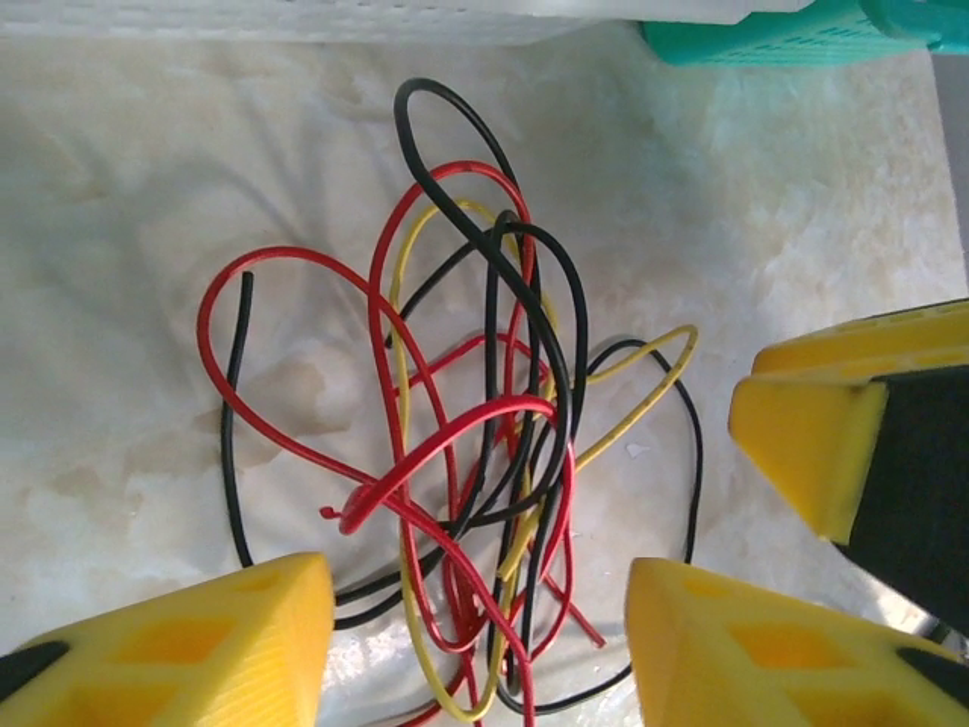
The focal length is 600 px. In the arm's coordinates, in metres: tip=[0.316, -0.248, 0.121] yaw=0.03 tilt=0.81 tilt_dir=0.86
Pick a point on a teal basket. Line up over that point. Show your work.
Teal basket: at (836, 31)
Where the gripper would land: (275, 512)
Gap right in the image ≈ 0.183 m
Gap up in the image ≈ 0.181 m
Image right, in the arm's axes = (cos(yaw), sin(yaw)) = (cos(0.03), sin(0.03)) = (1.000, 0.030)
Image up, in the arm's axes = (-sin(yaw), cos(yaw)) = (-0.030, 1.000)
Move = gap right * image right + gap up * image up = 0.183 * (1.000, 0.030) + 0.181 * (-0.030, 1.000) = (0.178, 0.186) m
New position = tip + move = (0.316, -0.248) + (0.178, 0.186) = (0.494, -0.062) m
Distance to move = sqrt(0.178^2 + 0.186^2) = 0.257 m
Lined up before moving (within 0.02 m)? 0.257 >= 0.02, so no
